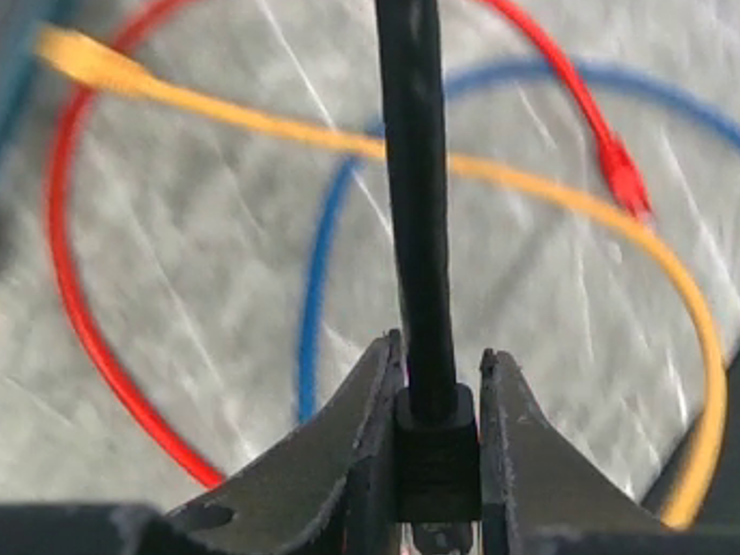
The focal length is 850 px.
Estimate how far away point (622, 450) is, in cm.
34.9
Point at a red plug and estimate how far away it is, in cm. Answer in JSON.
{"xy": [624, 183], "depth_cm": 34.2}
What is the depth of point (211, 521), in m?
0.07
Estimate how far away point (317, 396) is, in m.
0.30
